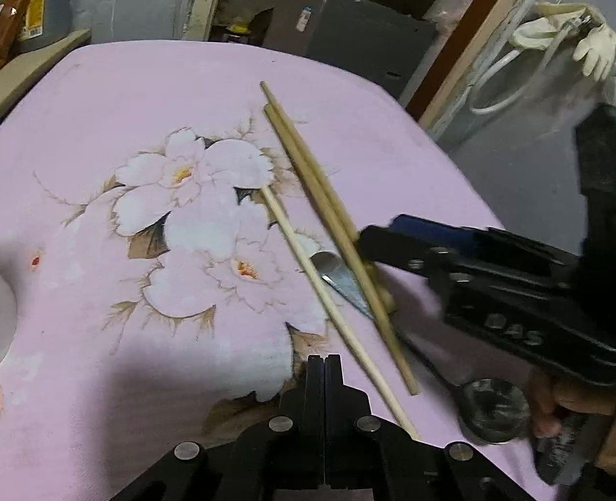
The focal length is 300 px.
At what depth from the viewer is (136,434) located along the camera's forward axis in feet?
0.30

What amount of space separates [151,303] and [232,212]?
0.07 meters

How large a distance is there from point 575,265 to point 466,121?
0.89m

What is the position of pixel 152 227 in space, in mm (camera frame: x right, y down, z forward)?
(-88, -15, 153)

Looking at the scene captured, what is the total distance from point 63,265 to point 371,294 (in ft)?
0.58

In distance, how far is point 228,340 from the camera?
0.424ft

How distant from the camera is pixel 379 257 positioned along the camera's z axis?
17.3 cm

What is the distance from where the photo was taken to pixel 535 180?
0.65 m

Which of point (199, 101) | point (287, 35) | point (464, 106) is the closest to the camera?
point (199, 101)

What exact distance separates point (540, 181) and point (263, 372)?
869 millimetres

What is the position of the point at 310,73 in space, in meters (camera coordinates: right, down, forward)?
(0.001, -0.235, 0.345)

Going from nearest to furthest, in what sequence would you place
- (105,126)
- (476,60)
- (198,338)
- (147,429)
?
(147,429)
(198,338)
(105,126)
(476,60)

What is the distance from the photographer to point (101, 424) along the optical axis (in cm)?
8.7

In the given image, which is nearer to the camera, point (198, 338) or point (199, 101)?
point (198, 338)

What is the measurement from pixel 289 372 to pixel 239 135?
7.18 inches

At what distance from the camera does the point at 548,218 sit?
2.027 feet

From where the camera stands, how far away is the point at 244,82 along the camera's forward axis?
28.2 centimetres

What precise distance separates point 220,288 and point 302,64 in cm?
35.1

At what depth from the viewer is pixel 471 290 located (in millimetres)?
112

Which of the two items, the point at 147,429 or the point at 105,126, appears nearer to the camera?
the point at 147,429

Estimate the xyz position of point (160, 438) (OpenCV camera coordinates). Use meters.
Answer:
(-0.062, 0.074, 0.093)

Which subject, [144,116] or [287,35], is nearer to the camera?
[144,116]

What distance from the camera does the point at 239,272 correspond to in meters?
0.15
